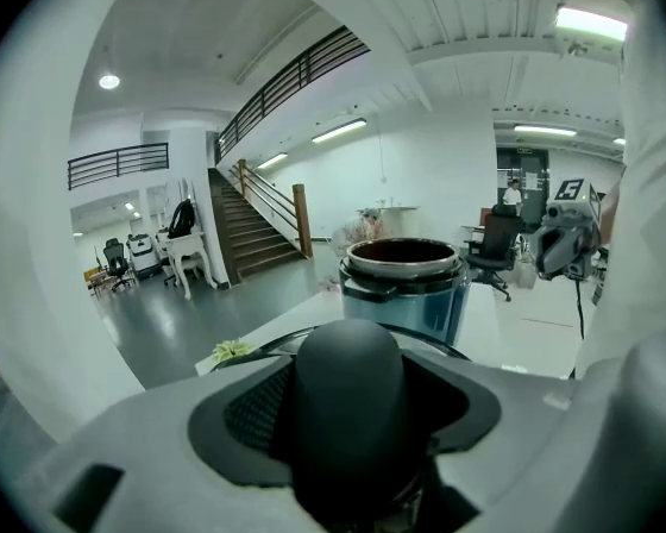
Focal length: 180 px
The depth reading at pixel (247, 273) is 2.5 m.
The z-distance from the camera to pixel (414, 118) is 2.4 m.
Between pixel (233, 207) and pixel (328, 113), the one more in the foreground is pixel (328, 113).
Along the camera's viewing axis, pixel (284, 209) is 3.5 m out.
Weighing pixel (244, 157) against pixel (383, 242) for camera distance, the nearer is pixel (383, 242).
